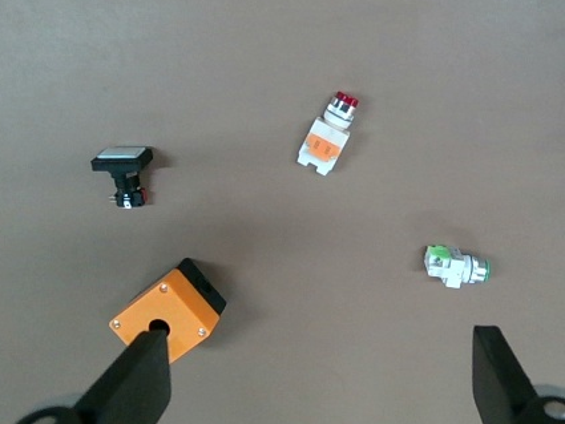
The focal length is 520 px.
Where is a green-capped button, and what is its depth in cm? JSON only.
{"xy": [456, 267], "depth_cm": 52.1}
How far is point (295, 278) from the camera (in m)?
0.564
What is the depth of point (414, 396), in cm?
58.7
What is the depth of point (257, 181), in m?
0.544
